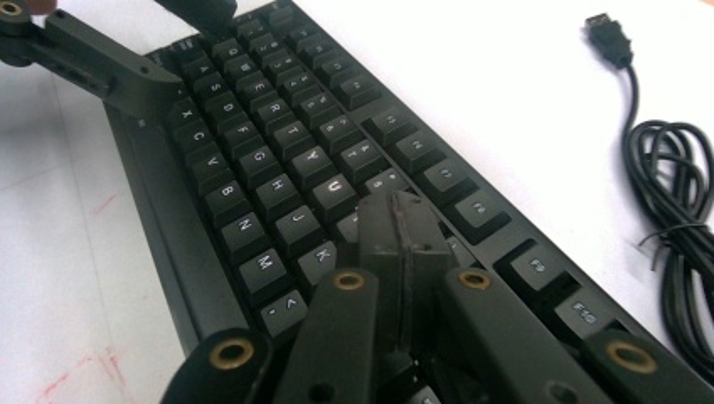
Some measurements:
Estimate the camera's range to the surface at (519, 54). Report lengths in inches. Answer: 8.7 inches.
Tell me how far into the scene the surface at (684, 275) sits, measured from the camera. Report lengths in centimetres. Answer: 13.7 centimetres.
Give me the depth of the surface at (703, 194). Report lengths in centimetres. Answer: 15.0 centimetres.
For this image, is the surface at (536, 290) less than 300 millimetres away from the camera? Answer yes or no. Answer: Yes.
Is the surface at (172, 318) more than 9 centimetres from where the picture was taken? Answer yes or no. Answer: Yes.
